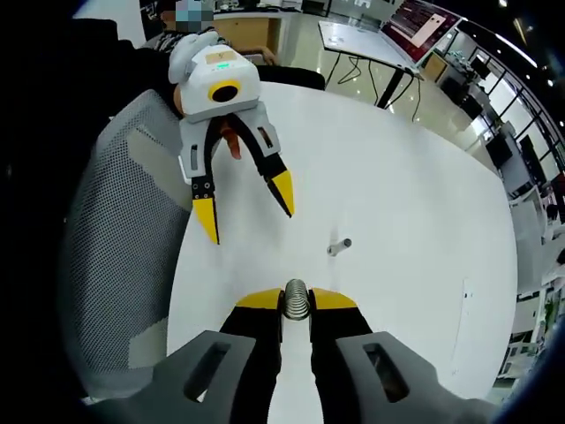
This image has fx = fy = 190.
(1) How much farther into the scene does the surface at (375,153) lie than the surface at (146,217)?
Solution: 14.2 centimeters
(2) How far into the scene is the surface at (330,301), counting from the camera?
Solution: 9.0 centimeters
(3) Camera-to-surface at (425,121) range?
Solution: 184.4 centimeters
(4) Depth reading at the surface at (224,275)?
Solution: 23.9 centimeters
